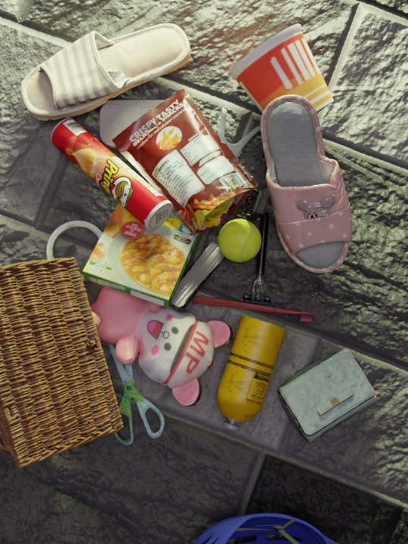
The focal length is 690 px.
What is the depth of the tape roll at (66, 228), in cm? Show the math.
Edges: (46, 257), (102, 231)
True size across the line of sight ≈ 9.5 cm
Size in the image = √((102 - 46)² + (257 - 231)²) = 62 px
Depth = focal length · true size / size in the image = 690 · 9.5 / 62 = 105.7 cm
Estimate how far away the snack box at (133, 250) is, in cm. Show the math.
Edges: (99, 237), (186, 266)
True size across the line of sight ≈ 13.6 cm
Size in the image = √((186 - 99)² + (266 - 237)²) = 92 px
Depth = focal length · true size / size in the image = 690 · 13.6 / 92 = 102.0 cm
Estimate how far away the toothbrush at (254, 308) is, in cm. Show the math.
Edges: (192, 300), (315, 318)
True size across the line of sight ≈ 19.0 cm
Size in the image = √((315 - 192)² + (318 - 300)²) = 124 px
Depth = focal length · true size / size in the image = 690 · 19.0 / 124 = 105.7 cm
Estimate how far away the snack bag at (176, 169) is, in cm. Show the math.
Edges: (143, 114), (224, 218)
True size across the line of sight ≈ 19.6 cm
Size in the image = √((224 - 143)² + (218 - 114)²) = 132 px
Depth = focal length · true size / size in the image = 690 · 19.6 / 132 = 102.5 cm
